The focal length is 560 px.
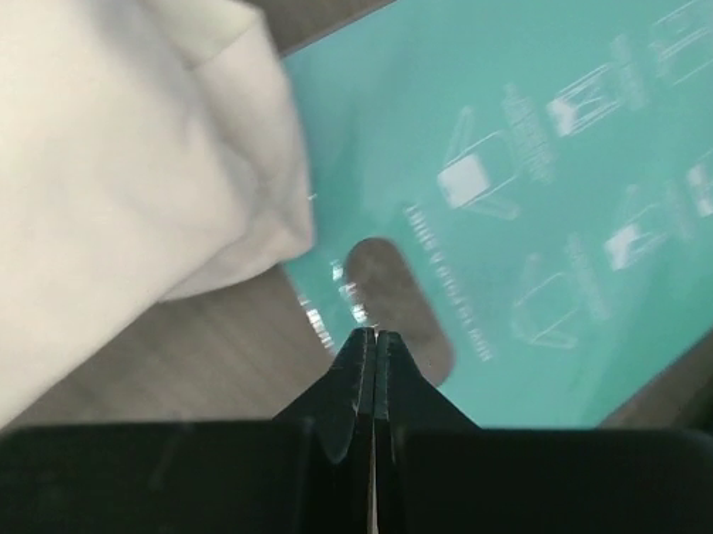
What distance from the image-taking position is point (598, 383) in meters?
0.308

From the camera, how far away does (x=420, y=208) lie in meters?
0.260

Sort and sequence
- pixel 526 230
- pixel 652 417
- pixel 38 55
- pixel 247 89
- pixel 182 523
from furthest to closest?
pixel 652 417
pixel 526 230
pixel 247 89
pixel 38 55
pixel 182 523

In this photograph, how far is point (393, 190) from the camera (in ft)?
0.834

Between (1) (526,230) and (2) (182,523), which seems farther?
(1) (526,230)

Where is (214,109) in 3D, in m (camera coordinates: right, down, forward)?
(-0.052, -0.058, 0.207)

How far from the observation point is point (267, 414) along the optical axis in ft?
0.822

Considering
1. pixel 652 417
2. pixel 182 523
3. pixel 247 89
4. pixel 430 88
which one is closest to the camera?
pixel 182 523

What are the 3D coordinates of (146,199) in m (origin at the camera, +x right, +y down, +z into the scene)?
(-0.068, -0.022, 0.185)

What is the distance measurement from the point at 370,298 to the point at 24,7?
16.5 centimetres

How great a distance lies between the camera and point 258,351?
0.246m

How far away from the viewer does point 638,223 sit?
30.1 cm

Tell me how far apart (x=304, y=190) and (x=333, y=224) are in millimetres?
25

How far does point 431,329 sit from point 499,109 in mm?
111

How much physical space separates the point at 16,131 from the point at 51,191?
0.066 feet

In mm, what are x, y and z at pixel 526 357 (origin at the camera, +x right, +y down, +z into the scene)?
(90, 48, 290)

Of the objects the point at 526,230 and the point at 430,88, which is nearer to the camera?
the point at 430,88

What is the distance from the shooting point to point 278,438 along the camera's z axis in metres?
0.037

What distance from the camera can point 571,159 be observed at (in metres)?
0.282

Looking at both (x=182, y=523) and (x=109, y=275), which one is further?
(x=109, y=275)

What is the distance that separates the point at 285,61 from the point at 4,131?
0.107m

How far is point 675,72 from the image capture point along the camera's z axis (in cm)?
29.6

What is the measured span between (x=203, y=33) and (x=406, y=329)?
153 mm
